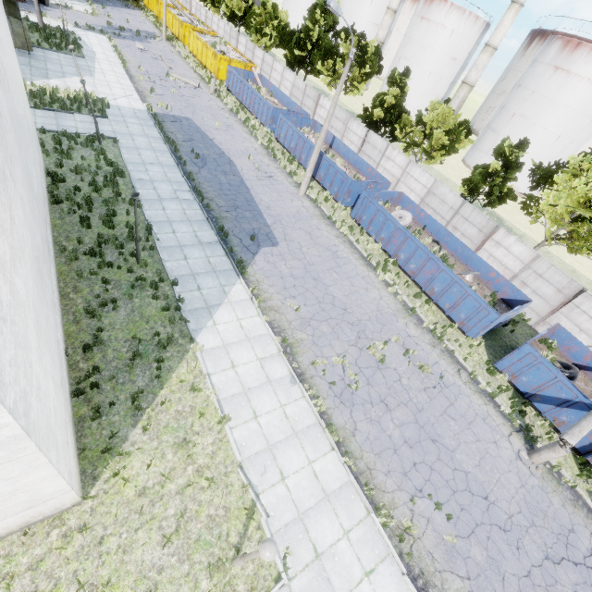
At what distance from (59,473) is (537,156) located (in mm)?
58660

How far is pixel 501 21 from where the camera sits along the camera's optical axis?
1636 inches

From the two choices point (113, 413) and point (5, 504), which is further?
point (113, 413)

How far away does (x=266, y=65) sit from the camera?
3947 cm

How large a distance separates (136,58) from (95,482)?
135 feet

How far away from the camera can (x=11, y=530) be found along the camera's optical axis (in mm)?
6285

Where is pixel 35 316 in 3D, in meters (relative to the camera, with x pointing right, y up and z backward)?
(-5.35, -0.43, -6.08)

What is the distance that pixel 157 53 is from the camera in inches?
1422

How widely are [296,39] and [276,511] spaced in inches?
1800

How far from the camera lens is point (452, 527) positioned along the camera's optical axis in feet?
30.9

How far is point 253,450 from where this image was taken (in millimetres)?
9180

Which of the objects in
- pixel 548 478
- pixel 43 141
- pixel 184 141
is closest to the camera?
pixel 548 478

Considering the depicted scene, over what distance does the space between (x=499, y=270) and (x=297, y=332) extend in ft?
54.8

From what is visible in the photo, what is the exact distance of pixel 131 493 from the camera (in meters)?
7.57

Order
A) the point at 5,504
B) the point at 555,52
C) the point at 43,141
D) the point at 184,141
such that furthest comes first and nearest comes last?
the point at 555,52 → the point at 184,141 → the point at 43,141 → the point at 5,504

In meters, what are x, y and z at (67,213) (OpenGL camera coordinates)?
(-10.33, 3.75, -13.41)

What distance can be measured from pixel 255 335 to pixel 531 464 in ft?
41.1

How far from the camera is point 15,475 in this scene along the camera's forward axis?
472cm

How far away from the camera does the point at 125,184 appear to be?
16281 mm

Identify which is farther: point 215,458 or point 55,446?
point 215,458

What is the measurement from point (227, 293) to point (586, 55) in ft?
174

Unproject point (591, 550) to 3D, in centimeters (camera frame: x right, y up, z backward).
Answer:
(1047, -903, -1048)

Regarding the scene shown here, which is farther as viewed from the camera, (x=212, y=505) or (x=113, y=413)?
(x=113, y=413)
